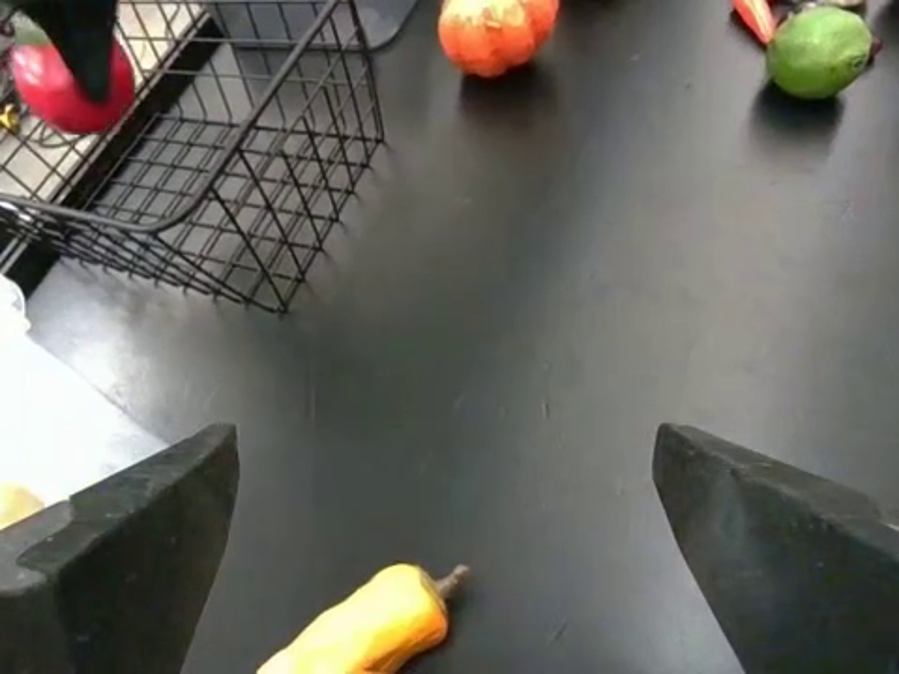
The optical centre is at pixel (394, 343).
Prompt: If the gripper's fingertips are the origin and the axes are the camera's (x right, y up, z forward), what are the green lime's coordinates in cm?
Response: 22.7, 18.3, 22.4

